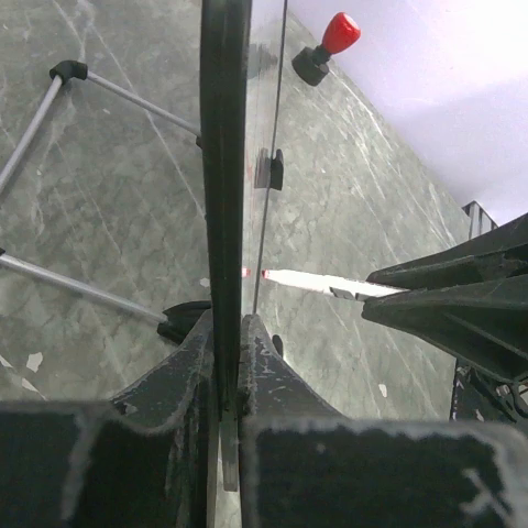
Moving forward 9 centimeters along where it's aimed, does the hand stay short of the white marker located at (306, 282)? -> No.
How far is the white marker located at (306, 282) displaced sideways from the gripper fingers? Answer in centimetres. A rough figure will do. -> Right: 3 centimeters.
